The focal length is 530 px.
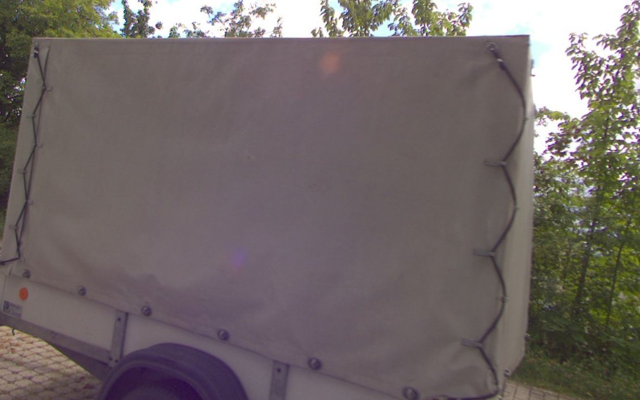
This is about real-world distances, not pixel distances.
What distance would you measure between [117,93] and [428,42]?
1.52 m

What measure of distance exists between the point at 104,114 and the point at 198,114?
0.59m

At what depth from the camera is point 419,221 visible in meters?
1.97

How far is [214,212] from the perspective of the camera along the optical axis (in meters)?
2.29

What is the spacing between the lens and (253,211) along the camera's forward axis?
2.20 metres

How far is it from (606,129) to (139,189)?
254 inches

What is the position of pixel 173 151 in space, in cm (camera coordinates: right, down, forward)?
(-68, -21, 241)

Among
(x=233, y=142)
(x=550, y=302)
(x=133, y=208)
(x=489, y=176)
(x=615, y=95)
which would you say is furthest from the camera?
(x=615, y=95)

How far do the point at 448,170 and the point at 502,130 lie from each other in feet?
0.73

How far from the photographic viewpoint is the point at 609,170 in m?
6.43

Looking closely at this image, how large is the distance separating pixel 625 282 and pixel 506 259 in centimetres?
655

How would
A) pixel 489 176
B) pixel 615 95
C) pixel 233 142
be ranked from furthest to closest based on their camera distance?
pixel 615 95
pixel 233 142
pixel 489 176

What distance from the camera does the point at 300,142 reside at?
2.16 m

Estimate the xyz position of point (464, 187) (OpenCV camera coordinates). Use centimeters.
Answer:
(50, -5, 193)

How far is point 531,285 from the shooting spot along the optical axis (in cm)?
284

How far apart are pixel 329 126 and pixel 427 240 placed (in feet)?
1.84

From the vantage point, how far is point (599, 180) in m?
6.61

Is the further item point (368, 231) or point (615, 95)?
point (615, 95)

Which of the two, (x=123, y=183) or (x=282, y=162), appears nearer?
(x=282, y=162)

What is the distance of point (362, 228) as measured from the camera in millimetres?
2039

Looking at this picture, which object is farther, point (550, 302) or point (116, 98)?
point (550, 302)

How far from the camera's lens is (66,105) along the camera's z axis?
105 inches

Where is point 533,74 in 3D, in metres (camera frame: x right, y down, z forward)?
(0.72, -0.42, 1.89)
